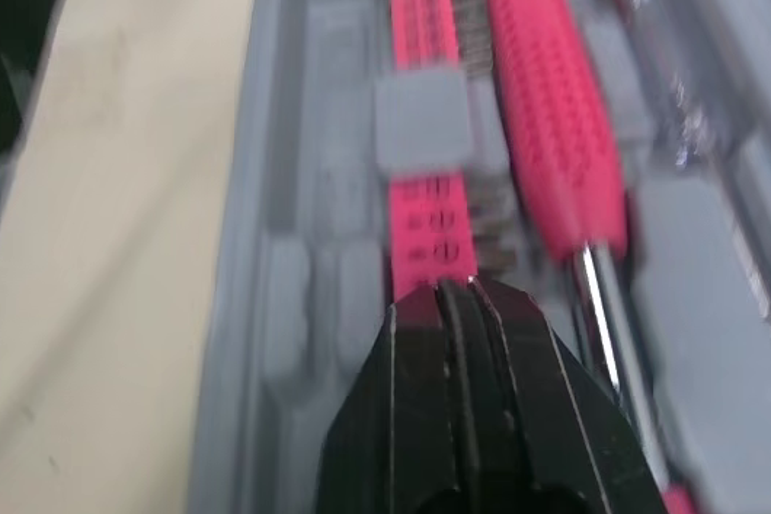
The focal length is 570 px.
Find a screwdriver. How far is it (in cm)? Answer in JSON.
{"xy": [563, 149], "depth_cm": 11.5}
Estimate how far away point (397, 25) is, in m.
0.144
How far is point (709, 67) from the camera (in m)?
0.128
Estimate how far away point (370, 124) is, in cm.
13.9
